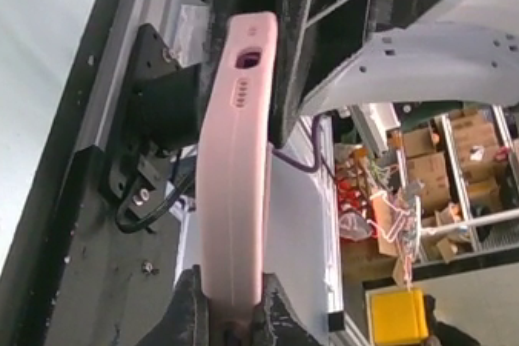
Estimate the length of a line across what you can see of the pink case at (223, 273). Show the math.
Real size ≈ 1.1 cm
Edge pixels: (202, 272), (261, 275)
Size in the image = √((261 − 202)² + (275 − 272)²) = 59 px
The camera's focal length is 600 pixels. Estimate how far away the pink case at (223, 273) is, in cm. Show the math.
Depth = focal length × real size / size in the image = 600 × 1.1 / 59 = 11.2 cm
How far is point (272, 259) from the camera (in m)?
0.726
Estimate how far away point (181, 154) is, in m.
0.527
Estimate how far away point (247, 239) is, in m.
0.112
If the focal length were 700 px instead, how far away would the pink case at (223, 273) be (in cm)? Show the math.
Depth = focal length × real size / size in the image = 700 × 1.1 / 59 = 13.1 cm
